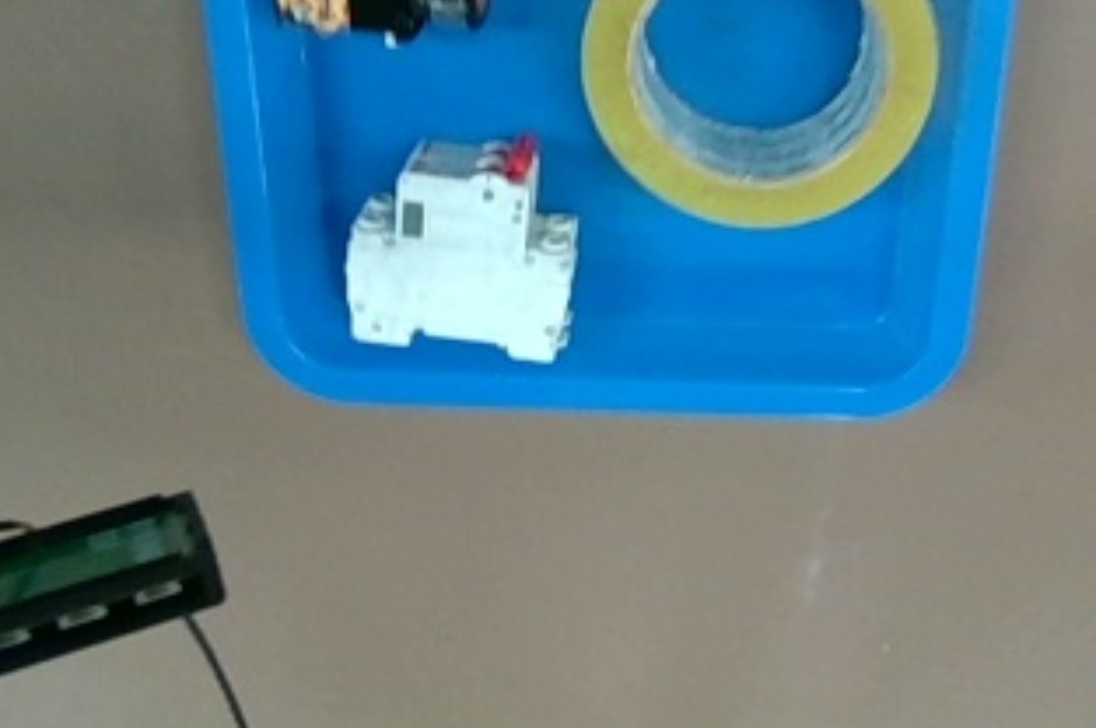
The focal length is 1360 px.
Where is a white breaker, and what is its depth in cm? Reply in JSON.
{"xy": [460, 257], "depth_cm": 47.3}
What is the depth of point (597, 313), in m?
0.521
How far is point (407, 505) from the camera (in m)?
0.565
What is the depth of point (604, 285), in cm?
51.8
